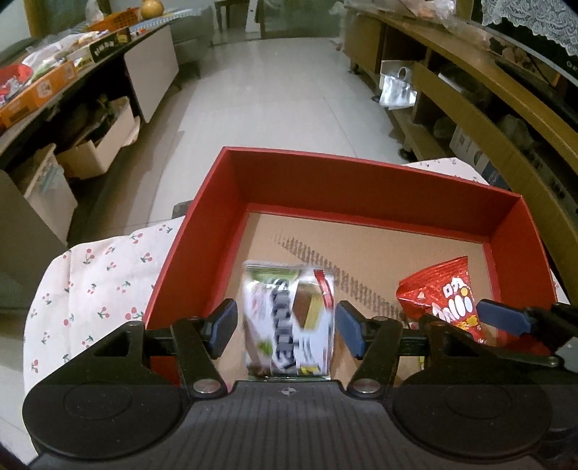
3D dist the surface at (131, 329) to the surface at (384, 451): 8.7 cm
range to the surface at (352, 257): 22.8 cm
the surface at (413, 89) depth from viewpoint: 64.1 cm
the surface at (131, 329) distance from viewpoint: 8.2 cm
the surface at (413, 89)–the surface at (197, 272) distance: 79.2 cm
